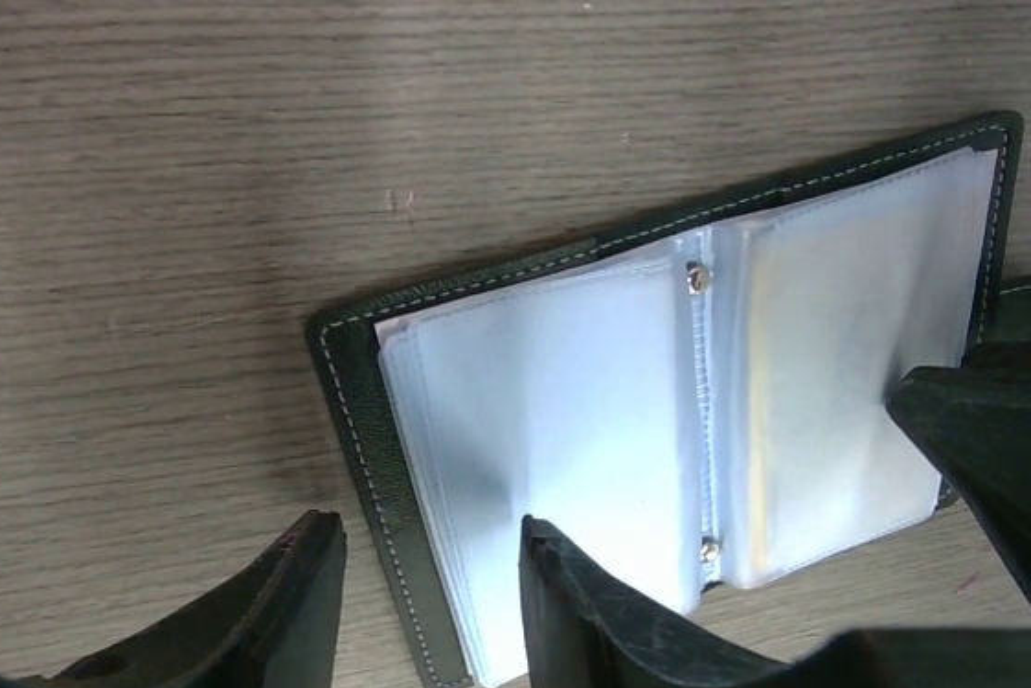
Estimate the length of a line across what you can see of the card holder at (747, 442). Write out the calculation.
Real size ≈ 15.6 cm
Edges: (364, 510), (986, 326)
Size in pixels = √((986 − 364)² + (510 − 326)²) = 649 px
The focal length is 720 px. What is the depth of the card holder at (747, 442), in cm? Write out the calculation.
Depth = focal length × real size ÷ size in pixels = 720 × 15.6 ÷ 649 = 17.3 cm
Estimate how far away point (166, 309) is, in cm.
13.0
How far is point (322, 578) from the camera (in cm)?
11.5
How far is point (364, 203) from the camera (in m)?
0.131
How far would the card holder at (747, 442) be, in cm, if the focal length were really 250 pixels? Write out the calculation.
Depth = focal length × real size ÷ size in pixels = 250 × 15.6 ÷ 649 = 6.0 cm
